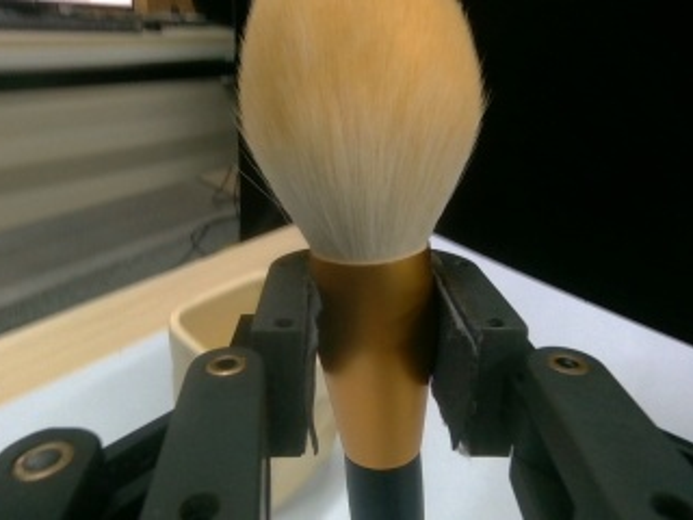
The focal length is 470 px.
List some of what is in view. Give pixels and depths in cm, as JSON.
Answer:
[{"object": "gold ferrule", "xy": [375, 347], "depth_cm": 8.1}]

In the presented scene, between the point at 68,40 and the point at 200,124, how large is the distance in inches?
21.47

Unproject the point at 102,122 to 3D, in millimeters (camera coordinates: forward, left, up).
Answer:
(1374, 732, 414)

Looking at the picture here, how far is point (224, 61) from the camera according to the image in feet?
3.93

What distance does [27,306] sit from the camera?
4.490ft

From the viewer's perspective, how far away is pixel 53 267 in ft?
5.08

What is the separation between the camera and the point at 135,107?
144.0cm

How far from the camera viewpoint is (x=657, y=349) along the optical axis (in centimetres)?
46.8

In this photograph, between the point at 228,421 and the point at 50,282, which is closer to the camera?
the point at 228,421

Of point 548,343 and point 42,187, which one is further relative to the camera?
point 42,187

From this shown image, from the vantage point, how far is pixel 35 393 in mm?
316

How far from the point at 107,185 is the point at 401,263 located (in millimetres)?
1624

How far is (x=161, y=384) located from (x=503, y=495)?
0.25m

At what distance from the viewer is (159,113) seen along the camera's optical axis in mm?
1521

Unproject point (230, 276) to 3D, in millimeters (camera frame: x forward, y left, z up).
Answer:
(511, 128, -18)

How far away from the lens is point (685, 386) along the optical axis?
426mm

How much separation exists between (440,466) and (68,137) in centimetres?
140.4

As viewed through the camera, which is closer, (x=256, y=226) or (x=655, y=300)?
(x=655, y=300)
